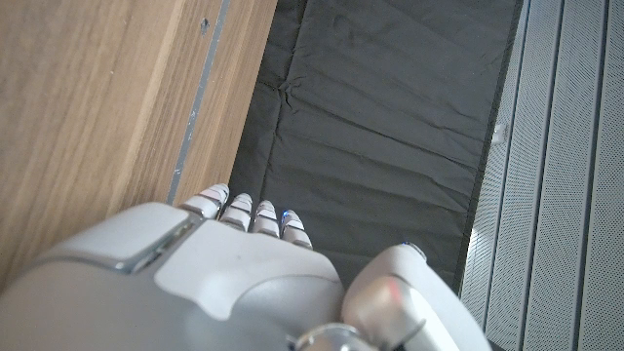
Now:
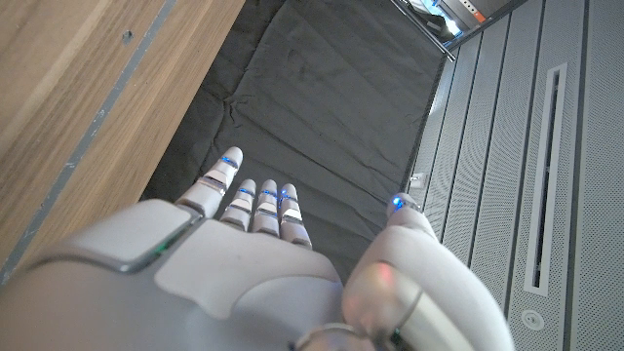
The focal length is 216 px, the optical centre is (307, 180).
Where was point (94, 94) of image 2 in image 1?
[186, 94]
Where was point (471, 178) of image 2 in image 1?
[576, 117]
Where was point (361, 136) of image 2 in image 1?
[427, 93]
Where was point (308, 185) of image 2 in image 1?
[375, 160]
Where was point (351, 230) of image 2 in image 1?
[430, 202]
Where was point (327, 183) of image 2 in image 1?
[395, 155]
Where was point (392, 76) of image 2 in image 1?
[458, 12]
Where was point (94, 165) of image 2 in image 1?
[192, 169]
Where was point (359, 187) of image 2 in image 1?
[433, 153]
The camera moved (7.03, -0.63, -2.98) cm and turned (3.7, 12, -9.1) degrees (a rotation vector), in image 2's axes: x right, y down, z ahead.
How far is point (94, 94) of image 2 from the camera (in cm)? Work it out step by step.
Same point in image 1: (186, 94)
Lens distortion: small, but non-square pixels can throw off triangulation
Depth by eye ≈ 23.1 cm
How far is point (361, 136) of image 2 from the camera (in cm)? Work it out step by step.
Same point in image 1: (427, 93)
Lens distortion: small, but non-square pixels can throw off triangulation
Depth by eye ≈ 87.8 cm
